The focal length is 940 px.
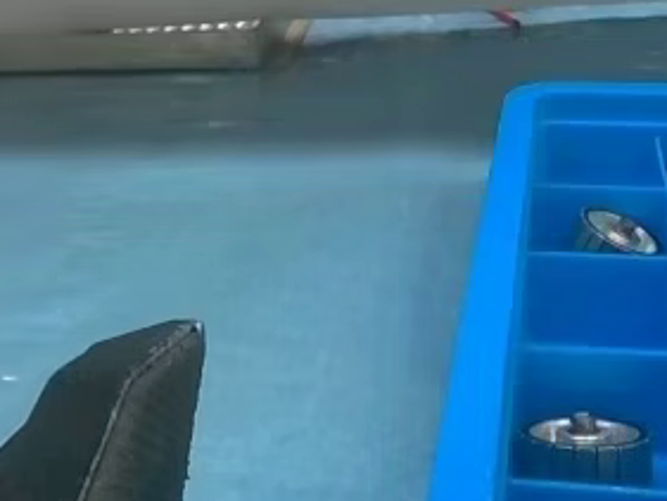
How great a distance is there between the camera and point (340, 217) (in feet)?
1.413

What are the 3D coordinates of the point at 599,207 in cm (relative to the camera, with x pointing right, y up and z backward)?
(10.0, 1.6, -35.0)

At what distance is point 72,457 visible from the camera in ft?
0.245

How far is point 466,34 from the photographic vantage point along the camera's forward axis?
69.0 cm

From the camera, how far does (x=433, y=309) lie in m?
0.355

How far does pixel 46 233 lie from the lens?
439mm

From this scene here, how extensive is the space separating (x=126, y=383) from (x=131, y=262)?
1.083ft

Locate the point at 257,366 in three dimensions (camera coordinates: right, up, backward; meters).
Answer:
(-0.026, -0.041, -0.328)

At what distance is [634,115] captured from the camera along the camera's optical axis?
15.54 inches

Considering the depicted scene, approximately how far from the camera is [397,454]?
0.927ft

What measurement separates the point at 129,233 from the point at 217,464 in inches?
6.92

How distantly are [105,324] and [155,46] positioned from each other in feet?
1.123

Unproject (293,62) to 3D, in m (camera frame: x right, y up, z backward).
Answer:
(-0.028, 0.131, -0.656)

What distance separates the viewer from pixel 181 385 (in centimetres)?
9.7

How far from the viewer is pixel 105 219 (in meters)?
0.448

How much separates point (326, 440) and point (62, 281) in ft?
0.528

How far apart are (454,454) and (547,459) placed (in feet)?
0.149

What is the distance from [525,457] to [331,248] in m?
0.180
